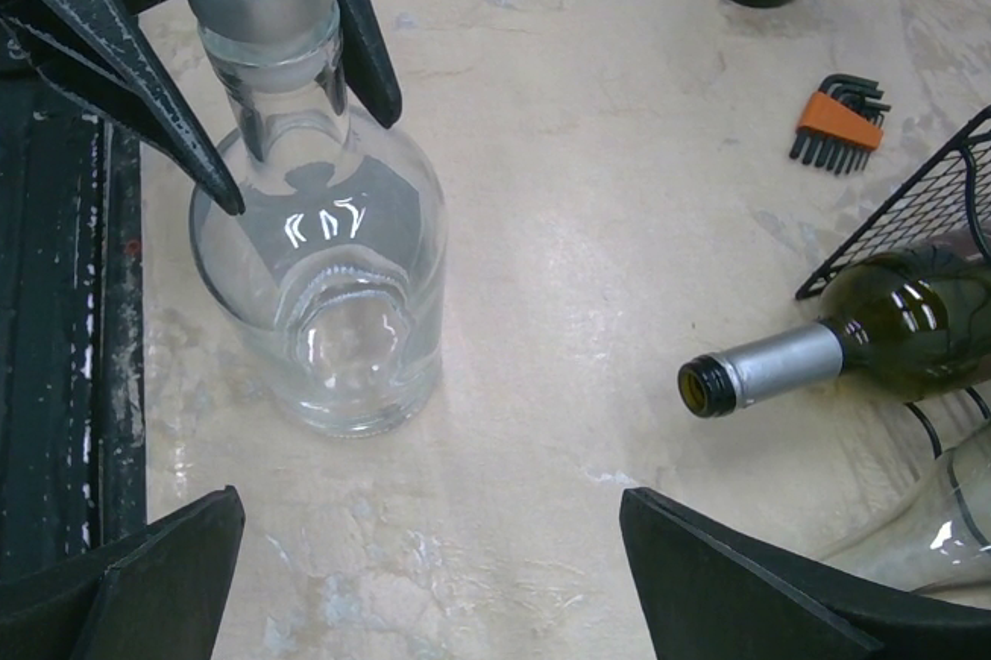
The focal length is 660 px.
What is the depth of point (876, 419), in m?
0.349
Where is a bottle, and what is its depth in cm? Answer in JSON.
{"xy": [319, 266], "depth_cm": 21.4}
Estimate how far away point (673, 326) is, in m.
0.368
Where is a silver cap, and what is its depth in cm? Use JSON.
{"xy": [257, 6], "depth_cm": 13.5}
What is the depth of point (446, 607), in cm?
30.8
